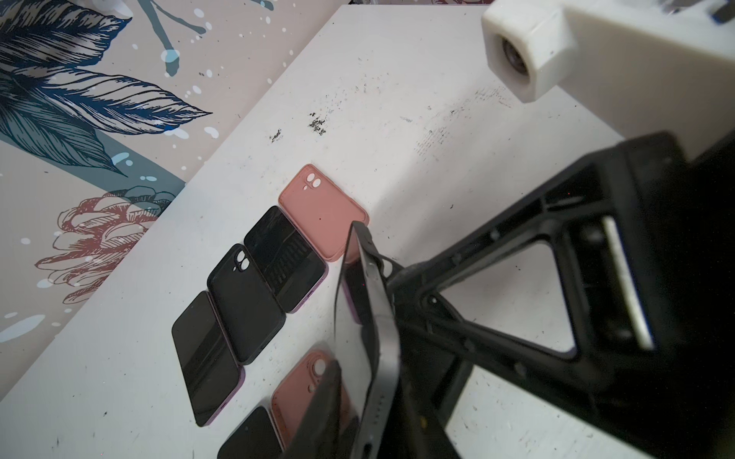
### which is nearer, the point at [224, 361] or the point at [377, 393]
The point at [377, 393].

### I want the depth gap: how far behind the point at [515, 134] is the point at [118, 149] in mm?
179 millimetres.

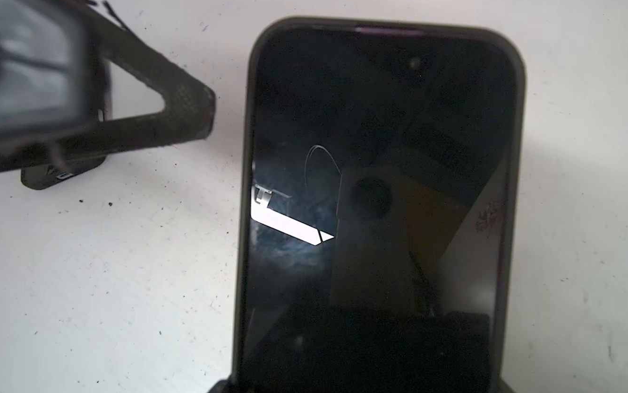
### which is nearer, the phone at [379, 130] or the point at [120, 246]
The phone at [379, 130].

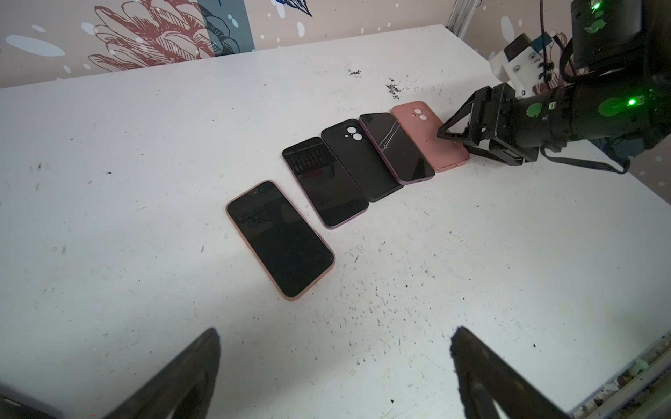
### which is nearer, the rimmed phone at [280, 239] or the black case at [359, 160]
The rimmed phone.

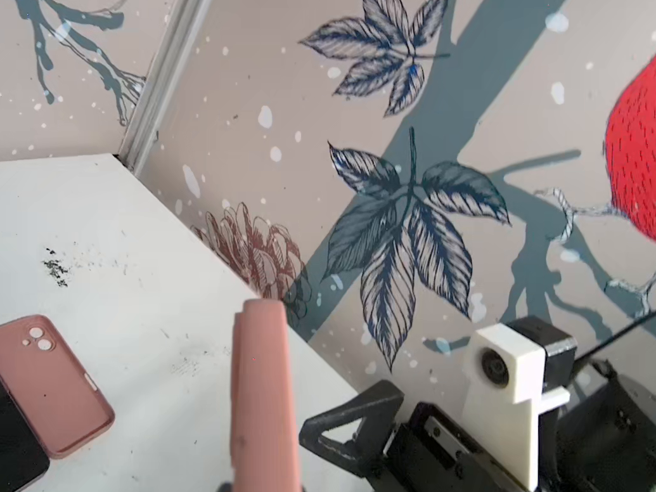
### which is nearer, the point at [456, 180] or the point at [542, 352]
The point at [542, 352].

